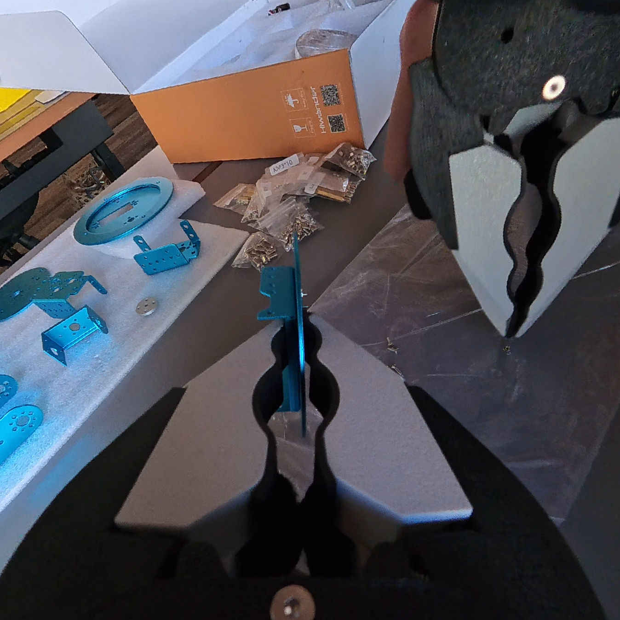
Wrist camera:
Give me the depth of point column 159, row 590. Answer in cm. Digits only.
4.6
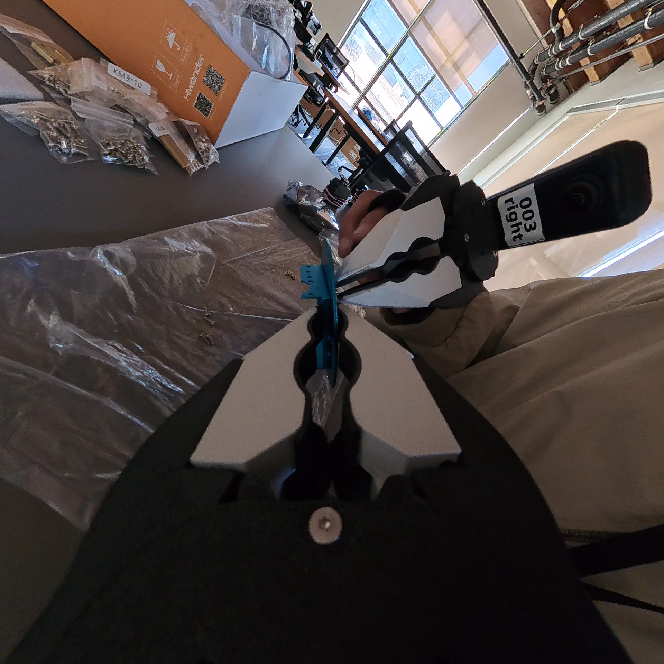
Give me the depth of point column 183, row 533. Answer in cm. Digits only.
4.9
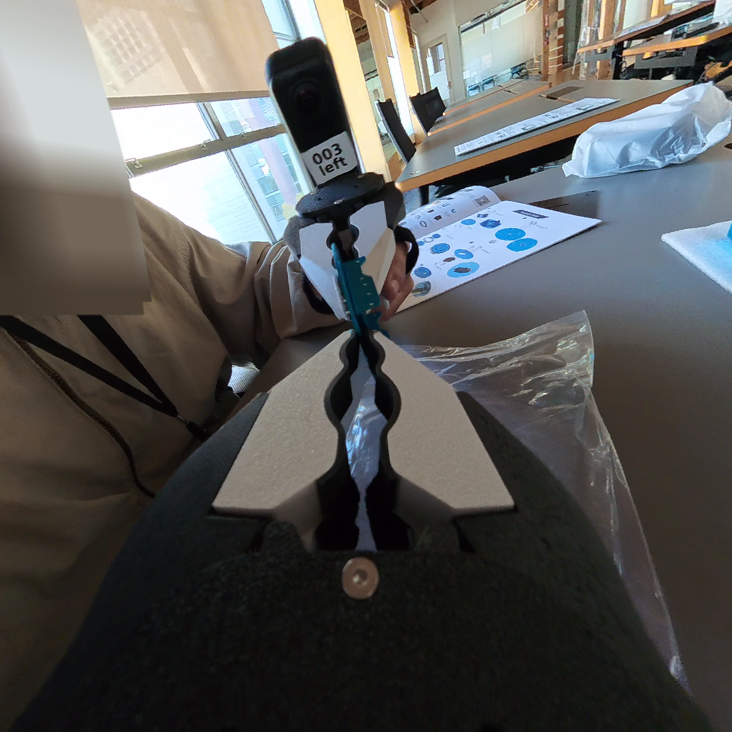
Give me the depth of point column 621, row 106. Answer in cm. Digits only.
79.2
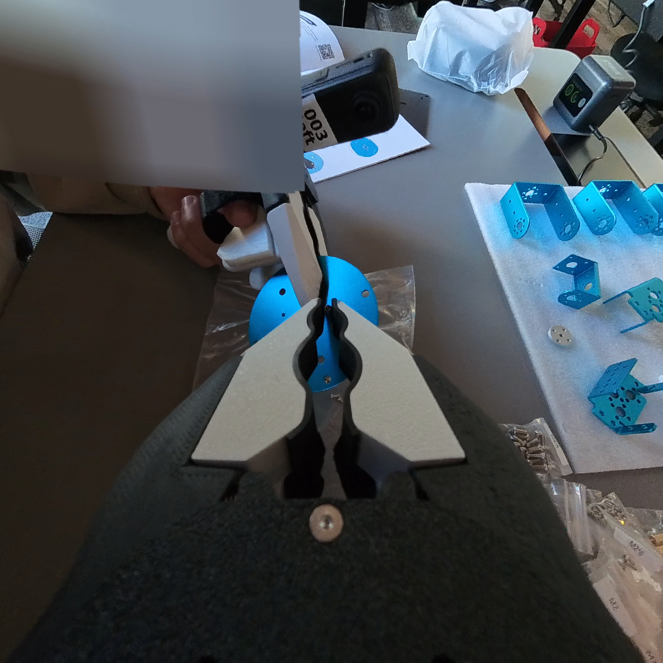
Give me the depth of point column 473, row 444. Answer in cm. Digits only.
6.7
